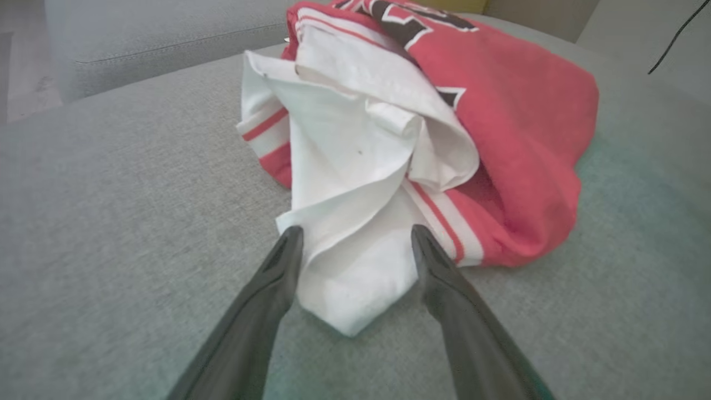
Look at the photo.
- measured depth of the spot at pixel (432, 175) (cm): 11.1
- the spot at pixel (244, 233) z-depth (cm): 11.7
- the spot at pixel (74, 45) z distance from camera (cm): 34.9
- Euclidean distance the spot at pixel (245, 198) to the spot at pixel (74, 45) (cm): 46.1
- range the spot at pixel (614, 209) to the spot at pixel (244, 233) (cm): 20.4
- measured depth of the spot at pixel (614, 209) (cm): 15.5
